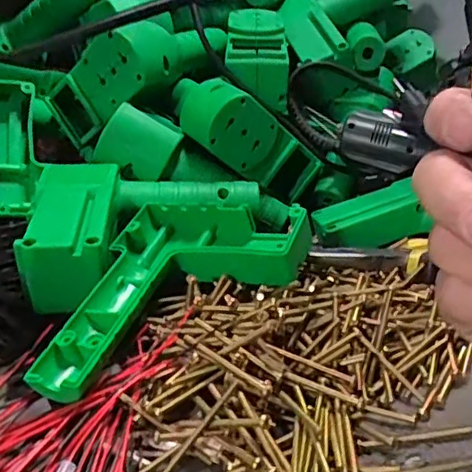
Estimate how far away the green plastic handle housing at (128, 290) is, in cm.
33.3
